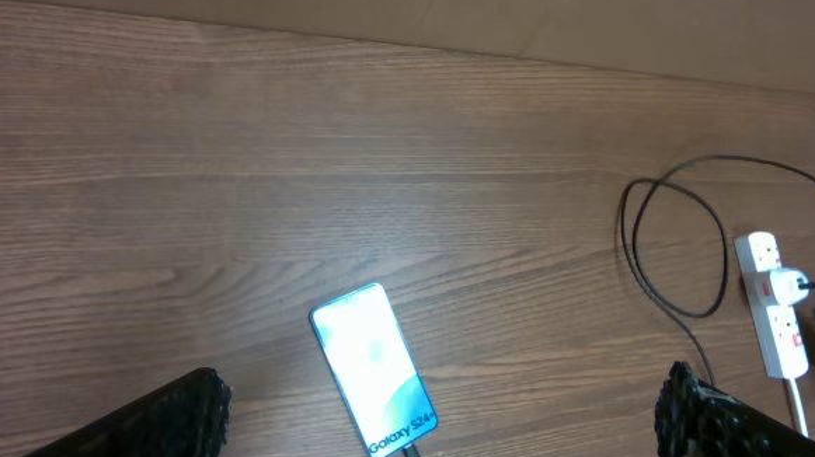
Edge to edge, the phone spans 72 mm.
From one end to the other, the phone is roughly 157 mm.
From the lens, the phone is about 449 mm away.
